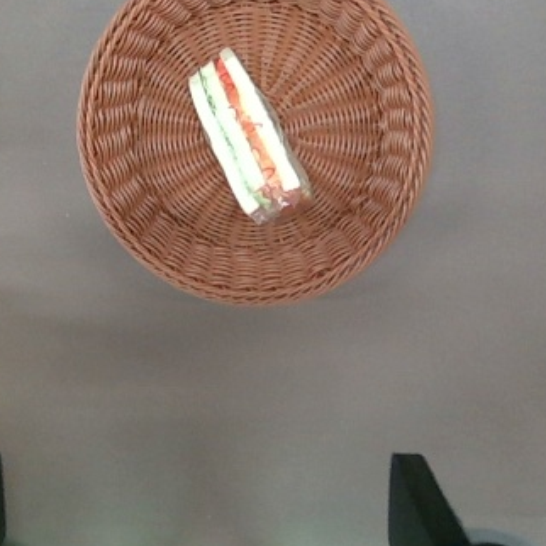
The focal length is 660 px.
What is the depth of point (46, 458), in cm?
70.3
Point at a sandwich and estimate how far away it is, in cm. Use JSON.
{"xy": [248, 138], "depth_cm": 49.7}
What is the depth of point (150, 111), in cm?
58.5
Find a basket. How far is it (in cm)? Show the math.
Pixel: (128, 202)
Opposite edges: (78, 147), (432, 103)
Span in pixels = √((432 - 78)² + (147 - 103)²) = 357 px
Actual span ≈ 29.4 cm
Depth = focal length × actual span / span in pixels = 660 × 29.4 / 357 = 54.4 cm
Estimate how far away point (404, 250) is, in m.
0.619
